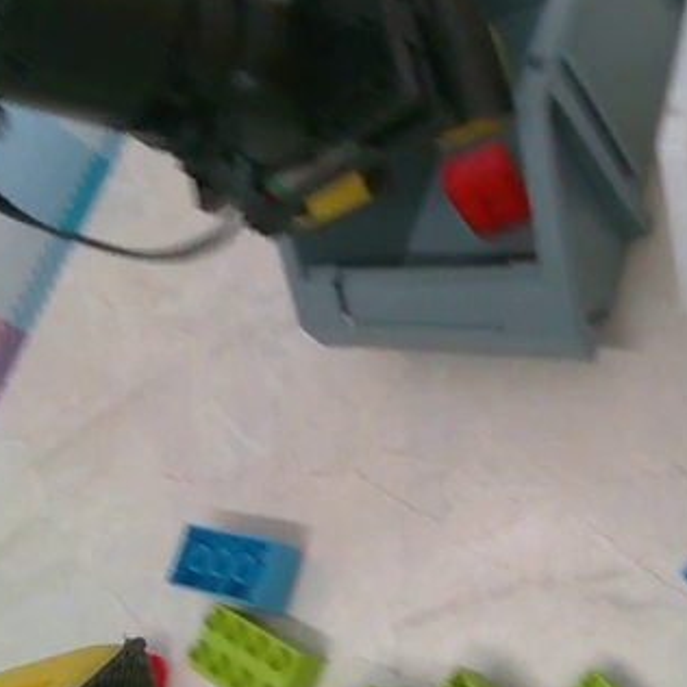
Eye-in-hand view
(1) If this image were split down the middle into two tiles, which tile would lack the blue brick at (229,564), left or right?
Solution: right
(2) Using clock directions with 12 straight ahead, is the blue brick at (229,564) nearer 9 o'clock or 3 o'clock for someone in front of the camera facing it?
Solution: 3 o'clock
